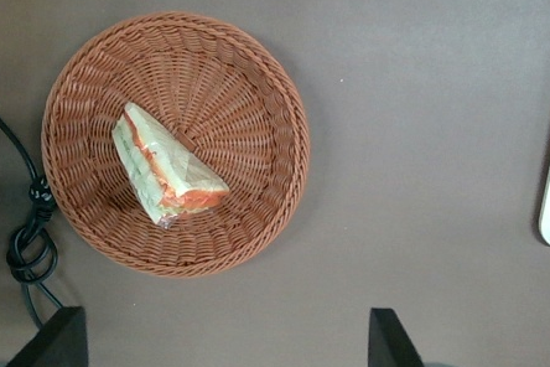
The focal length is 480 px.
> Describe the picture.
A wrapped sandwich lies in a round wicker basket on a grey surface, with a coiled black cable to the left and dark gripper fingers at the bottom edge.
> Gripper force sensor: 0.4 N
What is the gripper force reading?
The gripper force reading is 0.4 N.
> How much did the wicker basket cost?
Can't tell from the photo.
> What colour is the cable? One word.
Black
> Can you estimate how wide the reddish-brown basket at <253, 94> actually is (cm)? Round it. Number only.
29
